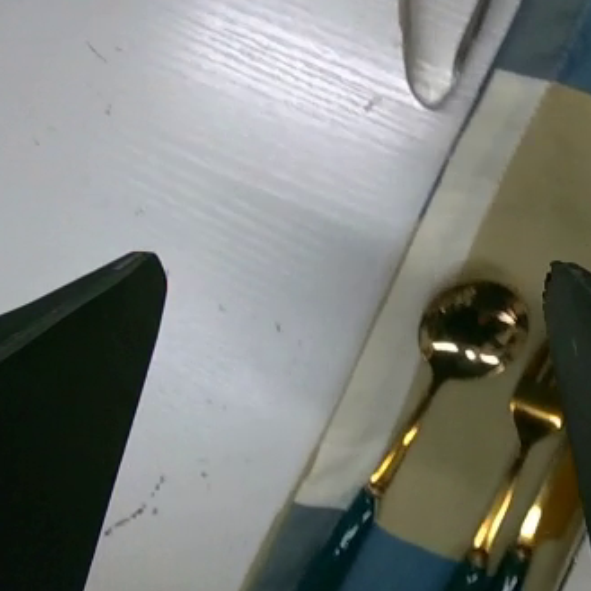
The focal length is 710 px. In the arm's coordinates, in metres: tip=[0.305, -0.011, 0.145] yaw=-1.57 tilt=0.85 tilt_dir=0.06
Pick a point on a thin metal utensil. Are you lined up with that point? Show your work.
Thin metal utensil: pixel (478, 13)
Spot straight below the gripper: (387, 226)
Gap right in the image ≈ 0.035 m
Gap up in the image ≈ 0.083 m
Image right, in the arm's axes = (cos(yaw), sin(yaw)) = (cos(-1.57), sin(-1.57)) = (0.001, -1.000)
Image up, in the arm's axes = (-sin(yaw), cos(yaw)) = (1.000, 0.001)
Move = gap right · image right + gap up · image up = 0.035 · (0.001, -1.000) + 0.083 · (1.000, 0.001) = (0.083, -0.035) m
Target = tip + move = (0.305, -0.011) + (0.083, -0.035) = (0.388, -0.046) m
Distance to move = √(0.083² + (-0.035)²) = 0.090 m
Lined up (within 0.02 m)? 0.090 ≥ 0.02, so no
